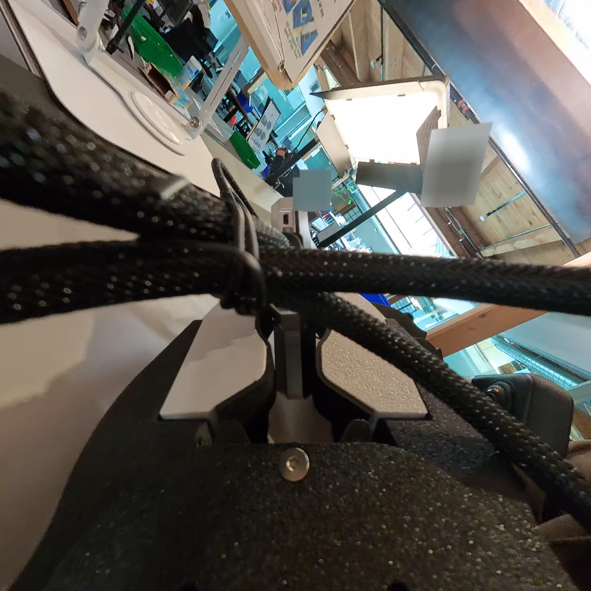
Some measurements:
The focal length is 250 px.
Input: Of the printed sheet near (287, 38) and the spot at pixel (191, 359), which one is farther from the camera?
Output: The printed sheet near (287, 38)
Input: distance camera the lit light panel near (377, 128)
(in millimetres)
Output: Approximately 597 millimetres
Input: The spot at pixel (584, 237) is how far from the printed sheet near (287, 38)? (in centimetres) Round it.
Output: Approximately 227 centimetres
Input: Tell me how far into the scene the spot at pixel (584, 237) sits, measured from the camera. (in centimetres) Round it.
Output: Approximately 160 centimetres
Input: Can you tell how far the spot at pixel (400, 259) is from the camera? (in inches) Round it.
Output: Approximately 2 inches
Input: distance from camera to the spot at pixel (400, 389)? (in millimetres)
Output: Approximately 69 millimetres
